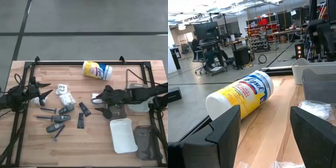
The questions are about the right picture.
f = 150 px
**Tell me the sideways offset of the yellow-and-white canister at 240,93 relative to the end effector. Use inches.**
It's 1.7 inches left.

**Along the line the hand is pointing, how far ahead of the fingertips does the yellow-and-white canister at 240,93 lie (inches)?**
11.8 inches along the approach axis.

